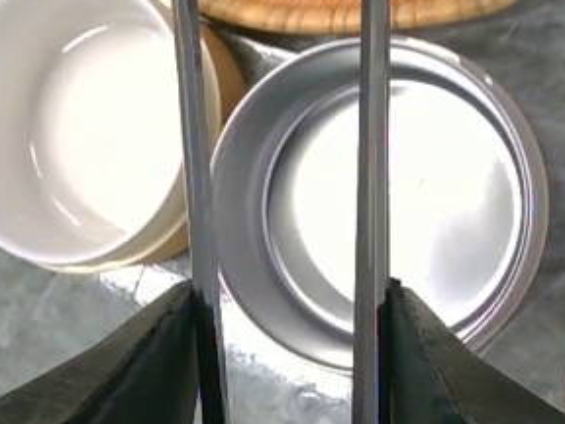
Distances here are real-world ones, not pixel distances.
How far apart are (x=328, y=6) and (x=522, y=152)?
93mm

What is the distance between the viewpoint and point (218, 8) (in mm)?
300

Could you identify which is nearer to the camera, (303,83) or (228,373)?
(303,83)

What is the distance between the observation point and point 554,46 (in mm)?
282

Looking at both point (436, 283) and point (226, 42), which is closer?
point (436, 283)

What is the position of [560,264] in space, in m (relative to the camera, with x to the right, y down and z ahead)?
(0.103, 0.019, 0.280)

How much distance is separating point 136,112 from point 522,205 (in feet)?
0.529

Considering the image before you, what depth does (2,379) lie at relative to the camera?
361mm

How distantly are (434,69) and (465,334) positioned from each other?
3.63 inches

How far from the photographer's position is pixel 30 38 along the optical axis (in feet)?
1.022

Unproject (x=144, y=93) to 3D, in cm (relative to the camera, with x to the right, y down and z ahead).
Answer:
(-5.7, -4.9, 32.0)

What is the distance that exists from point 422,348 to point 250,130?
178mm

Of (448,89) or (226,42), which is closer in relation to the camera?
(448,89)

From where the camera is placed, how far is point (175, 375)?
122 millimetres

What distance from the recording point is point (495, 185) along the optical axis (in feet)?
0.909

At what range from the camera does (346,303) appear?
0.975 feet

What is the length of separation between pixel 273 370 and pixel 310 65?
0.126m

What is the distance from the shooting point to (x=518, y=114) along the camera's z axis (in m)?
0.242

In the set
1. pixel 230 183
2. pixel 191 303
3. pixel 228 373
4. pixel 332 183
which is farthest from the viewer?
pixel 228 373

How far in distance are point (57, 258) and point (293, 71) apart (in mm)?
109

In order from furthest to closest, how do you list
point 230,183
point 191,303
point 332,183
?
point 332,183 > point 230,183 > point 191,303

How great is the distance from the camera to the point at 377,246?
14.8 centimetres

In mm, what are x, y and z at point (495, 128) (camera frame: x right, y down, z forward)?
(76, -30, 273)
